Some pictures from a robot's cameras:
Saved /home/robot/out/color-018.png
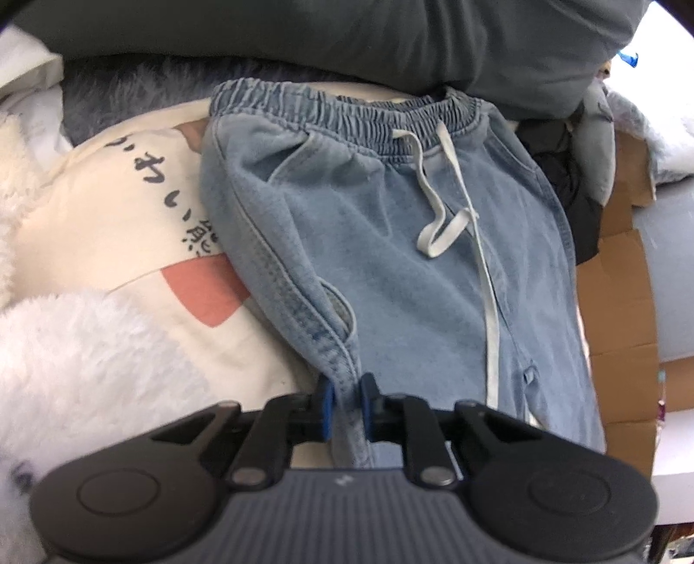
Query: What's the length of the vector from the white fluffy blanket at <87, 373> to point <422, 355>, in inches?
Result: 7.8 inches
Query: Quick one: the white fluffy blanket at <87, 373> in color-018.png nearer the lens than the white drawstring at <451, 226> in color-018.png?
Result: Yes
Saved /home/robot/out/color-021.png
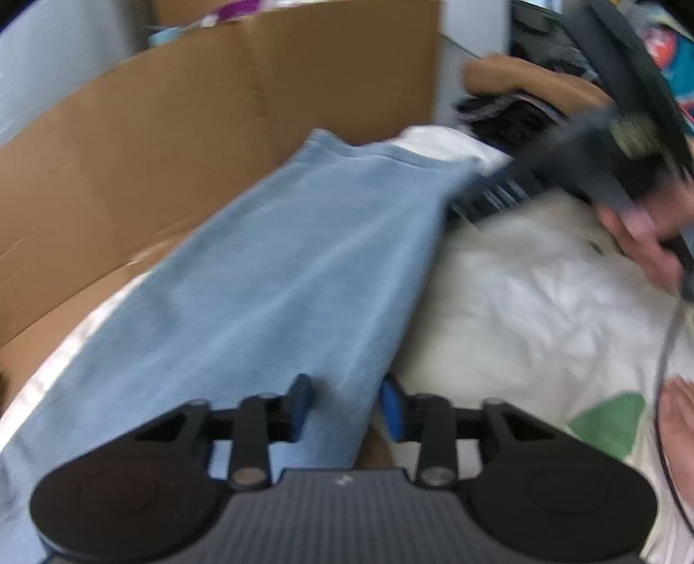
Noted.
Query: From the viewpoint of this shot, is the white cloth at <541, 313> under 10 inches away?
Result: Yes
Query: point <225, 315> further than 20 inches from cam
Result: No
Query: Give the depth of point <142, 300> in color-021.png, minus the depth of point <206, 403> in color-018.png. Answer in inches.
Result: 4.2 inches
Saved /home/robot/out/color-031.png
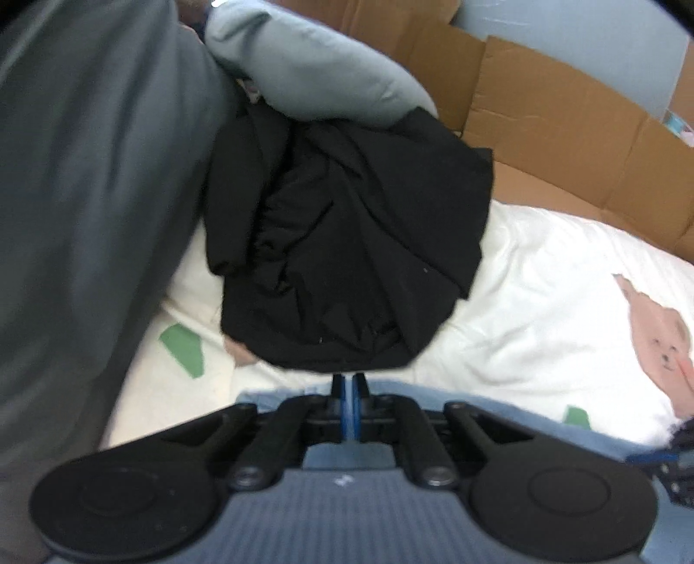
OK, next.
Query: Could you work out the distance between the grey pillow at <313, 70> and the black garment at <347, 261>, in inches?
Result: 6.0 inches
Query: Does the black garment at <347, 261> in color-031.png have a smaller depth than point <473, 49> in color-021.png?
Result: Yes
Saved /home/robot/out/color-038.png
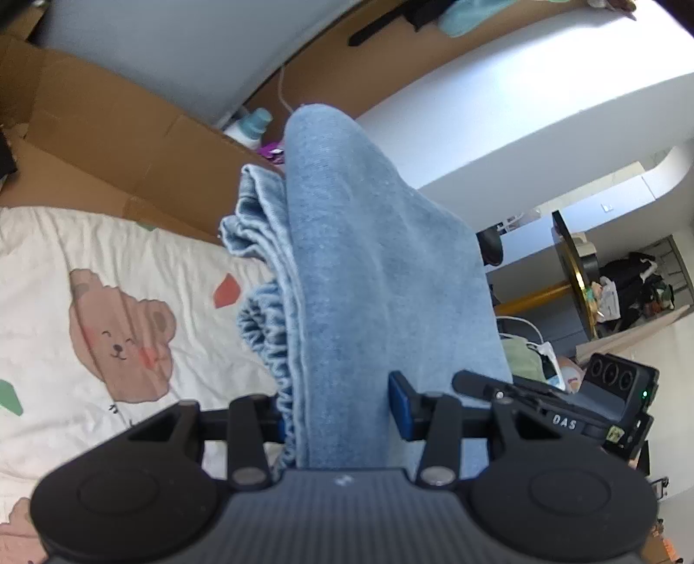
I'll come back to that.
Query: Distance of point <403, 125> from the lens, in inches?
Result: 23.7 inches
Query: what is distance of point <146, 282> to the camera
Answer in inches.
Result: 16.7 inches
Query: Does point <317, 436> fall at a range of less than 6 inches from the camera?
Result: Yes
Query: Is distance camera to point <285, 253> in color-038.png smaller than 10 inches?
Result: Yes
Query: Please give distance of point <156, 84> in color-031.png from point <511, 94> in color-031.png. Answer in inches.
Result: 19.1 inches
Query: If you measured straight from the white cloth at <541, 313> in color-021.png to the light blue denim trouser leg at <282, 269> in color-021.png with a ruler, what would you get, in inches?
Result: 7.6 inches
